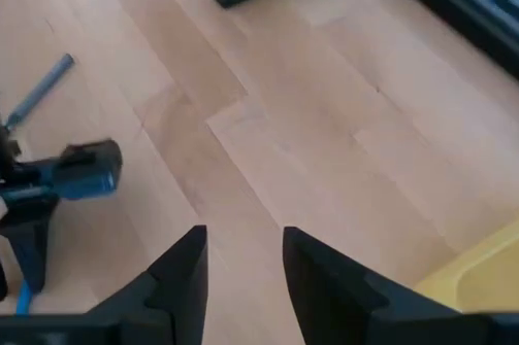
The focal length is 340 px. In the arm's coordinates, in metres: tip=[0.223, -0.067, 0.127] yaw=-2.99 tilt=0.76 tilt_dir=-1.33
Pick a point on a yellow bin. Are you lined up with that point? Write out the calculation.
Yellow bin: at (490, 281)
Spot straight below the gripper: (243, 285)
Gap right in the picture ≈ 0.167 m
Gap up in the picture ≈ 0.002 m
Picture right, in the arm's axes = (cos(yaw), sin(yaw)) = (cos(-2.99), sin(-2.99)) = (-0.989, -0.151)
Picture up, in the arm's axes = (-sin(yaw), cos(yaw)) = (0.151, -0.989)
Move = gap right * picture right + gap up * picture up = 0.167 * (-0.989, -0.151) + 0.002 * (0.151, -0.989) = (-0.165, -0.027) m
New position = tip + move = (0.223, -0.067) + (-0.165, -0.027) = (0.058, -0.094) m
Distance to move = sqrt((-0.165)^2 + (-0.027)^2) = 0.167 m
Lined up (within 0.02 m)? 0.167 >= 0.02, so no
